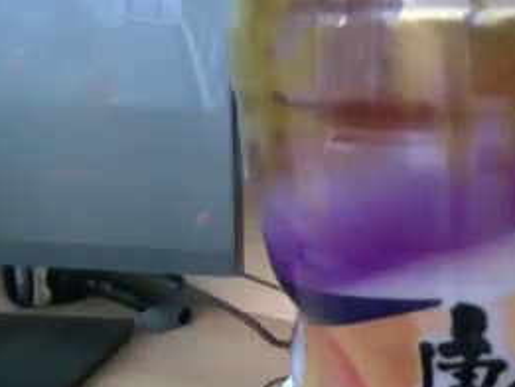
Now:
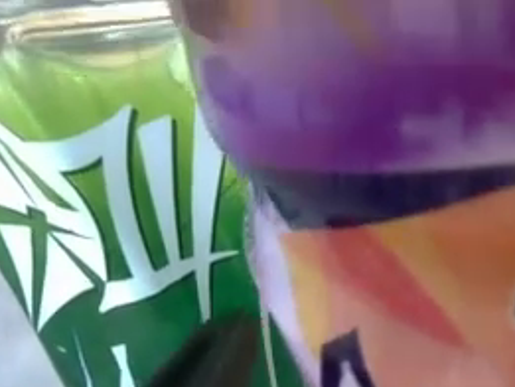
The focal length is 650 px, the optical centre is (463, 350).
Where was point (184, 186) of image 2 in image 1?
out of view
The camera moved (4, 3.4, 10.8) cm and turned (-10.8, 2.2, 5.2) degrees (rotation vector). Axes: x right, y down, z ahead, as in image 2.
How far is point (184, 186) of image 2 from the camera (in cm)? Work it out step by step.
In image 1: out of view, so can't triangulate
Depth ≈ 10.1 cm
